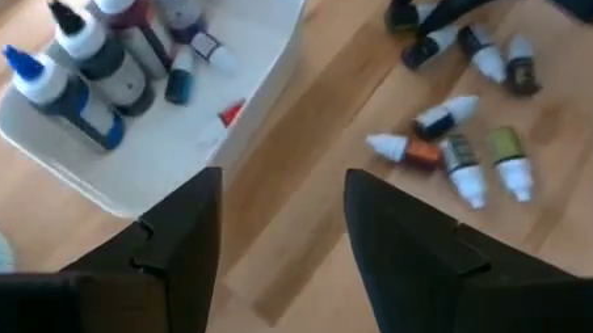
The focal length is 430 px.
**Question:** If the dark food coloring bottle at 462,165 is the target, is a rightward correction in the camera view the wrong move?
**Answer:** no

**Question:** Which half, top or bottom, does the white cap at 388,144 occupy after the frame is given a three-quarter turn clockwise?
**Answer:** top

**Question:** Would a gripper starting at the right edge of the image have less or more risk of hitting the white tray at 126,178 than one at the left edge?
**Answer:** less

